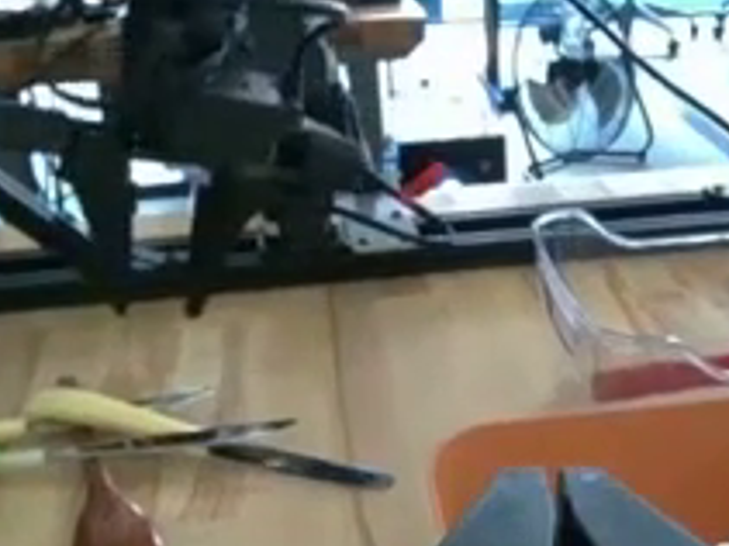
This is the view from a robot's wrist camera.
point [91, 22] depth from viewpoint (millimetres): 1797
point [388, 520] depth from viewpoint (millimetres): 540
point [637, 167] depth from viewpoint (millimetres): 3356
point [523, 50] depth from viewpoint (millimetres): 3800
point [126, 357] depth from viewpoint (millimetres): 722
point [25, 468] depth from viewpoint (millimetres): 606
